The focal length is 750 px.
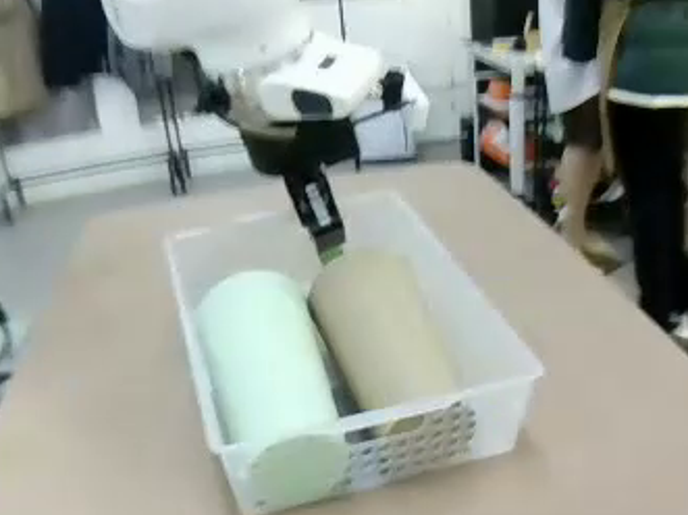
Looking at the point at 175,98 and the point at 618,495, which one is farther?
the point at 175,98

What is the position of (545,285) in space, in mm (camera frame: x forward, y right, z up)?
(719, 196, -25)

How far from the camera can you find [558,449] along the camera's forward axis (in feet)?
1.603

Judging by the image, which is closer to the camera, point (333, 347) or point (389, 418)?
point (389, 418)

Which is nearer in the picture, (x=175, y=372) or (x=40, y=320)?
(x=175, y=372)

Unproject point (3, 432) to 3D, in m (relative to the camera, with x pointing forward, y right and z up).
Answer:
(0.574, -0.286, -0.139)

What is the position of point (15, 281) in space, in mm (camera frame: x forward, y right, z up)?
(3096, -1435, -73)

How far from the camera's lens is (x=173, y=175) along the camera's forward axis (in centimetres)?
401.8

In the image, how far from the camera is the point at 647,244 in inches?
80.99

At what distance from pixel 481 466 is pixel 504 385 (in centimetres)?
7.0

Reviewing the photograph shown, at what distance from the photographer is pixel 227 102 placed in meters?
0.546

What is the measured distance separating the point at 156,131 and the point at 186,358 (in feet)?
11.775

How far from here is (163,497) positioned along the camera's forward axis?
0.485 m

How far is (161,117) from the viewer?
4008mm

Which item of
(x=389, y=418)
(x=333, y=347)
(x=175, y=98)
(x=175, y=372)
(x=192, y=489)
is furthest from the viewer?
(x=175, y=98)

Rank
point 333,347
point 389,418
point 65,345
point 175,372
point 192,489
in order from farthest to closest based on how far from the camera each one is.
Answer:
1. point 65,345
2. point 175,372
3. point 333,347
4. point 192,489
5. point 389,418

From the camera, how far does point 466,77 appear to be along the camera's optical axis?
4163mm

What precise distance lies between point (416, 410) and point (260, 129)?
24.1 cm

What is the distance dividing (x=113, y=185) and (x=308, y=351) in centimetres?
386.9

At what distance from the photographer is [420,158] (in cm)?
421.9

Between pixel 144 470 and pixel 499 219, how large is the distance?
537 millimetres

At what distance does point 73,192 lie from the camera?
408.6 cm

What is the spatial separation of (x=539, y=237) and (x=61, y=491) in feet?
1.861
